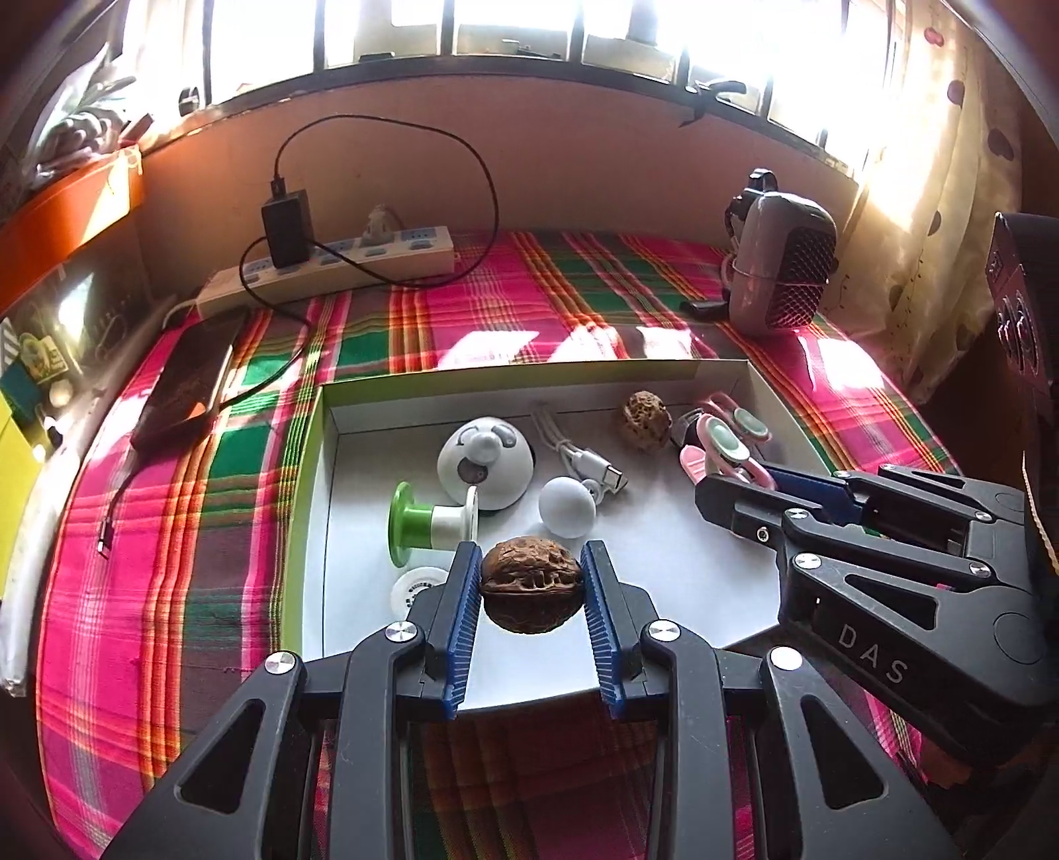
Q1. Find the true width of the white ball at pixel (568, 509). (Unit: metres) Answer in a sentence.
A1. I'd estimate 0.023 m.

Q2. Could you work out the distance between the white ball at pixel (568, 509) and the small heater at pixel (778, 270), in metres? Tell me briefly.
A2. Around 0.258 m.

